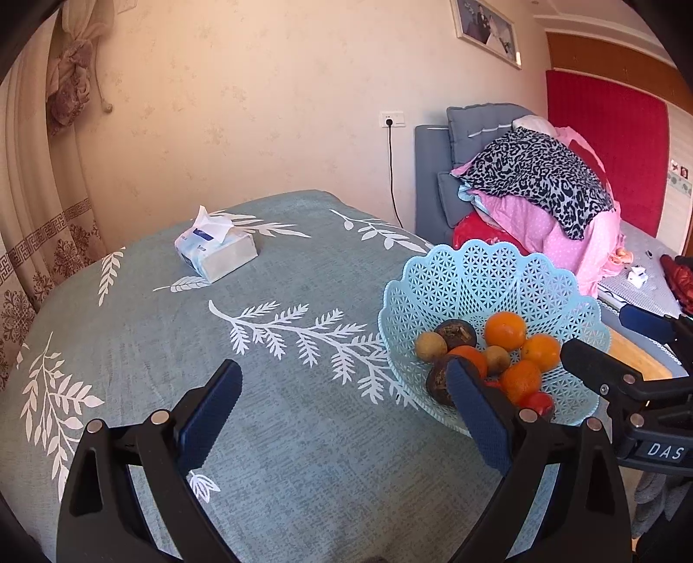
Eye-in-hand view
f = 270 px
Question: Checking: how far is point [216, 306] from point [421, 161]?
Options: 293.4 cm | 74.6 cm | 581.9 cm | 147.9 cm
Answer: 147.9 cm

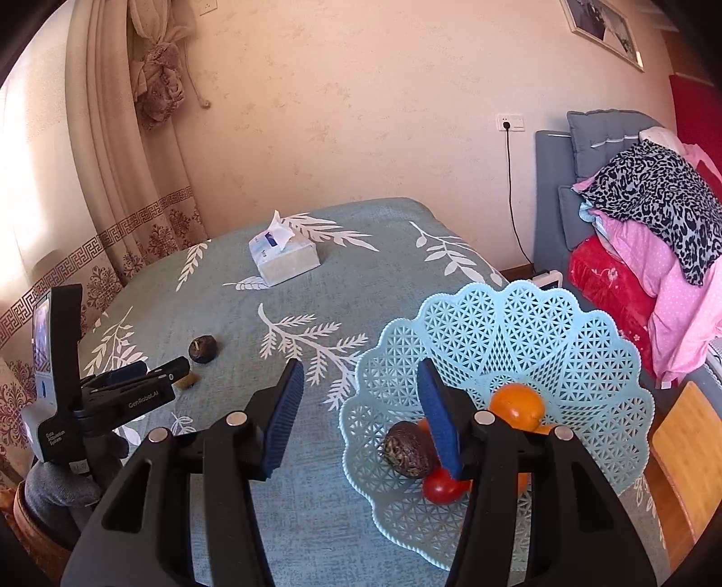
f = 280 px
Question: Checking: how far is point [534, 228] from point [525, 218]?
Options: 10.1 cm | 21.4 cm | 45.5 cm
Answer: 10.1 cm

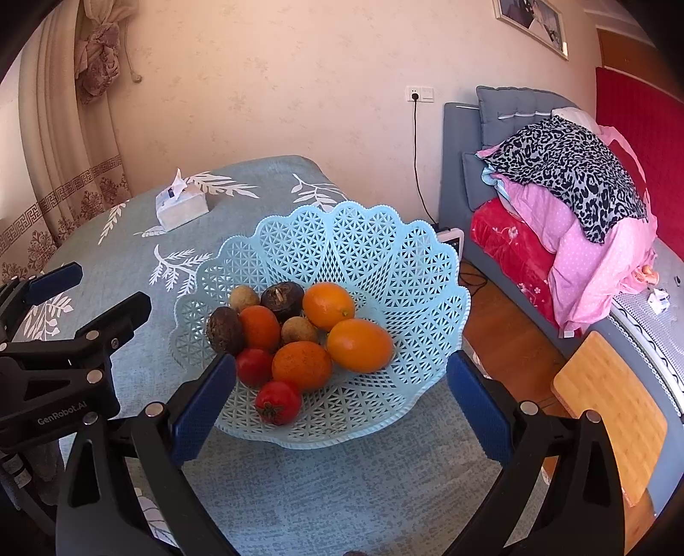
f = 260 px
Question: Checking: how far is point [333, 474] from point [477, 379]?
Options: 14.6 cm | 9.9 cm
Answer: 9.9 cm

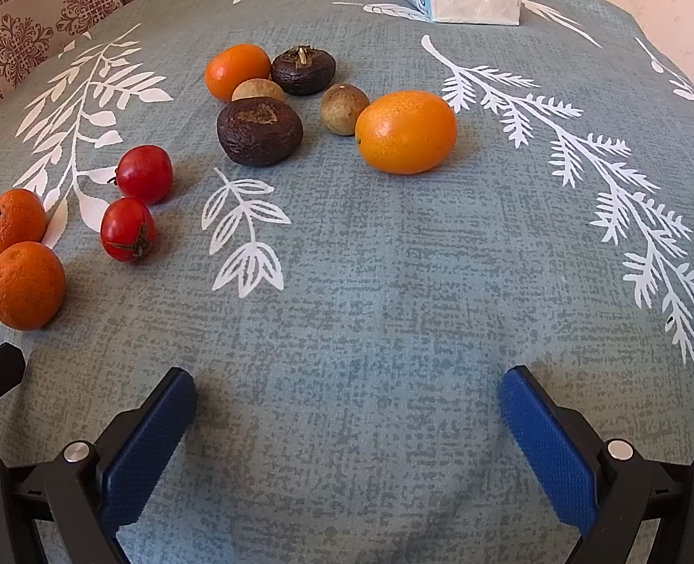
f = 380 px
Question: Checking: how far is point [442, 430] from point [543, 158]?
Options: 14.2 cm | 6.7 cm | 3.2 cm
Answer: 14.2 cm

